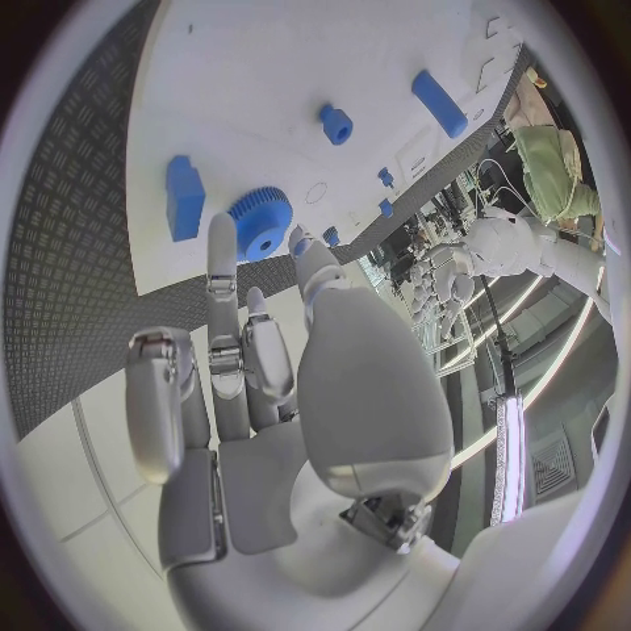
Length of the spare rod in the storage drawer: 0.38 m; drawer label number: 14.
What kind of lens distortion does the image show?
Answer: Strong fisheye distortion
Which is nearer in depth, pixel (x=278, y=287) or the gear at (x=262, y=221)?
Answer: Looks like the gear at (x=262, y=221).
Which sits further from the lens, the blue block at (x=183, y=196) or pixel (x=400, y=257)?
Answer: I'd go with pixel (x=400, y=257).
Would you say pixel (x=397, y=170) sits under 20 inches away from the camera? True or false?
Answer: true
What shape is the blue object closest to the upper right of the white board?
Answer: A cylinder, like a rod
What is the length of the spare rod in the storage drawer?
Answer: The spare rod in the storage drawer is 0.38 m long.
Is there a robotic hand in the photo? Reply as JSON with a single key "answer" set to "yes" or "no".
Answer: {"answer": "yes"}
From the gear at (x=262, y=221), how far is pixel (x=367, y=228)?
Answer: About 13.1 inches apart.
